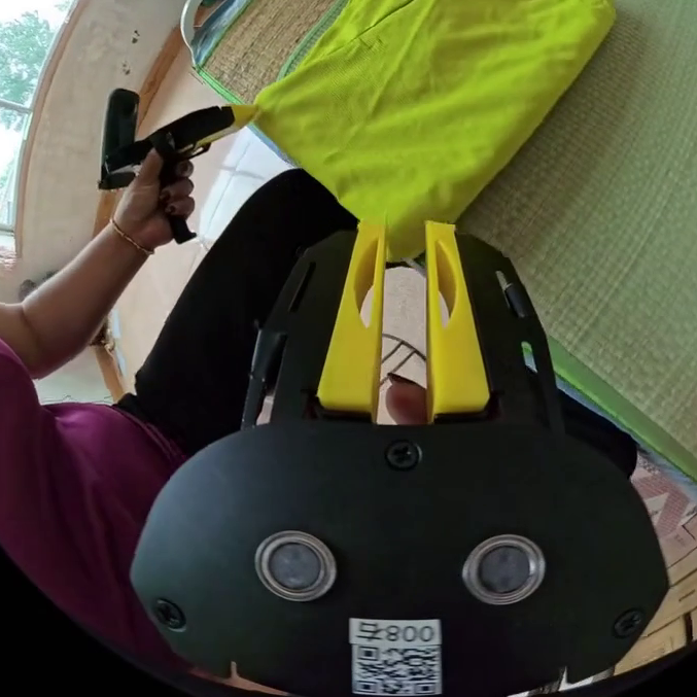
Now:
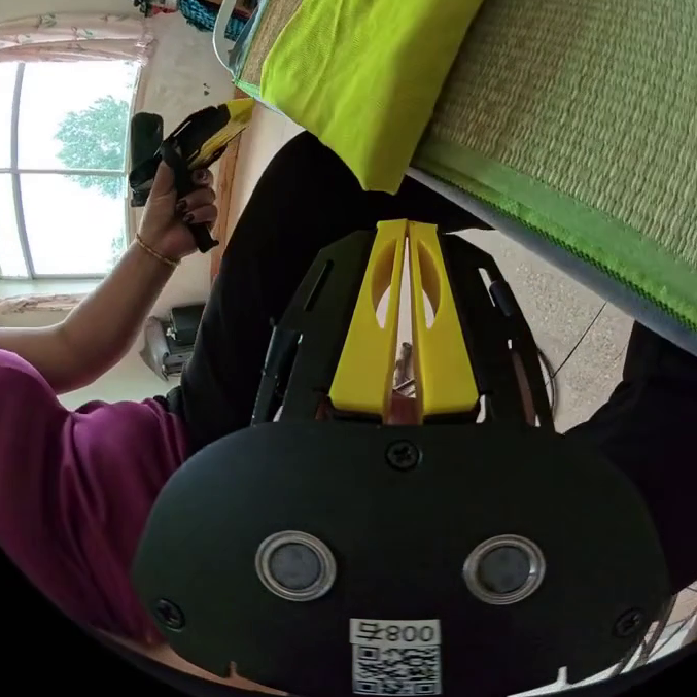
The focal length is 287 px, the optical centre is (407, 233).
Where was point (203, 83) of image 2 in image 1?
[134, 30]
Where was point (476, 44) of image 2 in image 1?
[499, 180]
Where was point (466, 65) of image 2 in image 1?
[488, 193]
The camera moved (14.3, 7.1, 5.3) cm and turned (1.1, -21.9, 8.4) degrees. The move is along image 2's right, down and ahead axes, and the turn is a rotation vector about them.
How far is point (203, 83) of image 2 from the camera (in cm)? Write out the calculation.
Same point in image 1: (134, 30)
Lens distortion: too large to triangulate
Depth by eye ≈ 227.6 cm
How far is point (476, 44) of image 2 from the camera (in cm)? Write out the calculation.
Same point in image 1: (499, 180)
Lens distortion: too large to triangulate
Depth by eye ≈ 19.2 cm
